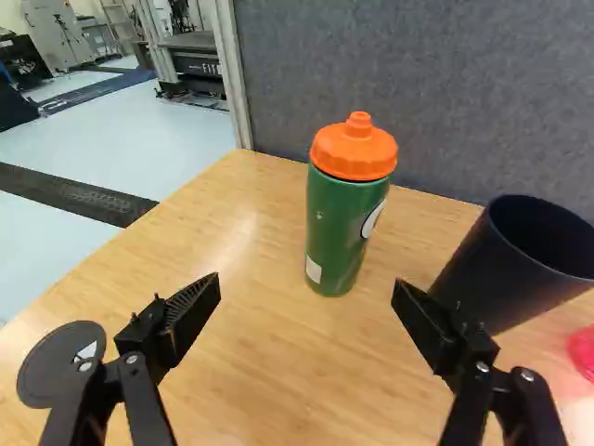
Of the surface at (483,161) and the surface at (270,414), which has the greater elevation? the surface at (483,161)
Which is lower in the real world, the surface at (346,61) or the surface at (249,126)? the surface at (249,126)
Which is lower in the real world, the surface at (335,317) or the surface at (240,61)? the surface at (335,317)
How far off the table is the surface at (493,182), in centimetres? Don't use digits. four centimetres
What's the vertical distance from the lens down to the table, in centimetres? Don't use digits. twenty-eight centimetres
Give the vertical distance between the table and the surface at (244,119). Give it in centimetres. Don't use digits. seven centimetres
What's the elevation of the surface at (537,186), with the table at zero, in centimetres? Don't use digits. five centimetres
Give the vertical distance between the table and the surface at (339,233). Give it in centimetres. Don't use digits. thirteen centimetres
